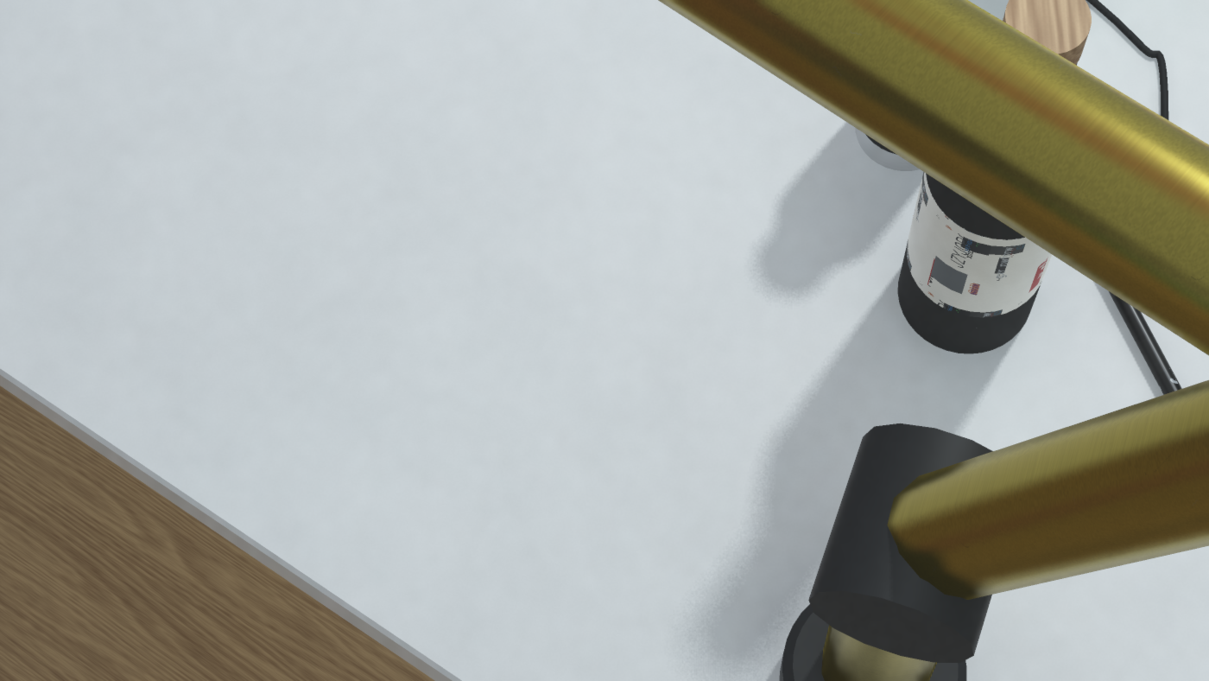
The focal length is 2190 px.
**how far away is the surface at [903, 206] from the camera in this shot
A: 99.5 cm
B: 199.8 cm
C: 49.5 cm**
A

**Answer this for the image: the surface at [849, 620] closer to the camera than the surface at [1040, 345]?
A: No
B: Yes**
B

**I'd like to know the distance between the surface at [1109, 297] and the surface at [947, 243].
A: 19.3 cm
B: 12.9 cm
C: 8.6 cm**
B

